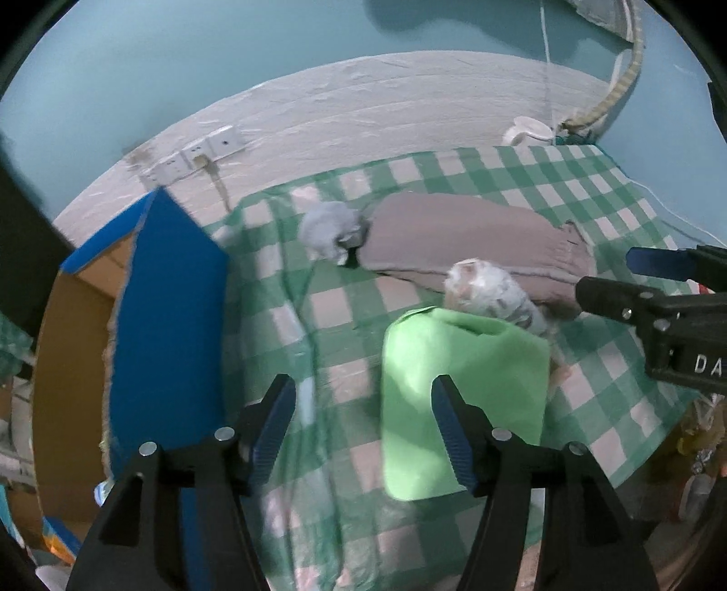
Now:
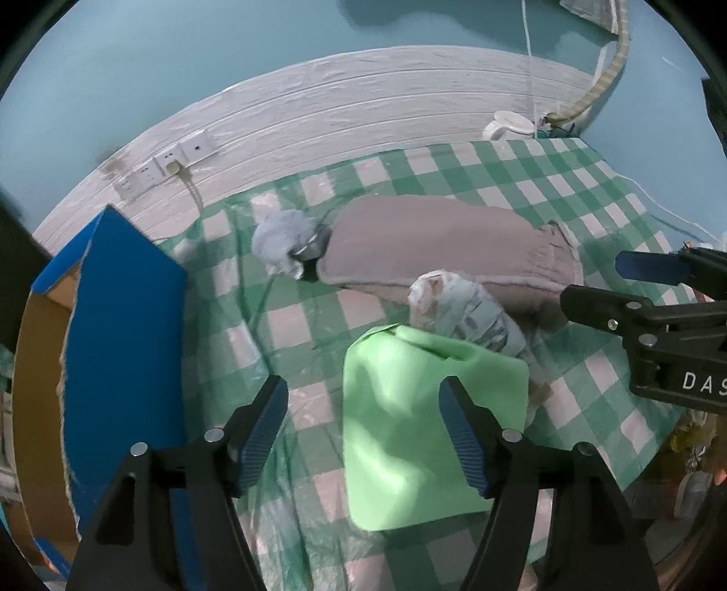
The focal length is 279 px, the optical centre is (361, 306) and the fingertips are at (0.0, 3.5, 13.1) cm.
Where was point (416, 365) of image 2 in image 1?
[450, 342]
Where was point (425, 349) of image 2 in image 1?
[460, 327]
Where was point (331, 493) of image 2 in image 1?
[368, 464]
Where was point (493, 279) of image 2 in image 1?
[517, 270]
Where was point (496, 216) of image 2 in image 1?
[519, 215]
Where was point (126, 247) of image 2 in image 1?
[176, 227]
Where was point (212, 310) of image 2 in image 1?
[255, 291]
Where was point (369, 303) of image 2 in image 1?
[405, 289]
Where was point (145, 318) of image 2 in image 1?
[192, 295]
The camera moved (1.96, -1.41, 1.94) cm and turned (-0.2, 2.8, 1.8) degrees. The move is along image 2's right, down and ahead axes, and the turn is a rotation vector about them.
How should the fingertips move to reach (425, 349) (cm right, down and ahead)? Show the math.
Same point in image 1: (460, 327)
Lens distortion: small
Without the rotation = (460, 327) rotated by (0.2, -2.8, -1.8) degrees = (445, 323)
Shift in y = 323 - 349 = -26 px
Pixels from centre = 323 - 306 = 17 px
Depth = (focal length * move down - pixels from centre * move ahead) / shift = (279 * (-1.41) - 17 * 1.94) / (-26) = (-393.39 - 32.98) / (-26) = -426.37 / (-26) = 16.4 cm
Right of the camera ≈ 3.9 cm
Down from the camera ≈ 2.6 cm
Offset = (right, down, depth) - fingertips = (3.9, 2.6, 16.4) - (0.0, 3.5, 13.1) = (3.9, -0.9, 3.3) cm
If I closed now, would that point be between the fingertips? no
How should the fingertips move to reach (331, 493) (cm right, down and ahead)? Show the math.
Same point in image 1: (368, 464)
Lens distortion: too large to triangulate
Depth by eye ≈ 15.4 cm
Right of the camera ≈ -2.0 cm
Down from the camera ≈ 12.3 cm
Offset = (right, down, depth) - fingertips = (-2.0, 12.3, 15.4) - (0.0, 3.5, 13.1) = (-2.0, 8.8, 2.3) cm
If I closed now, would that point be between the fingertips? no
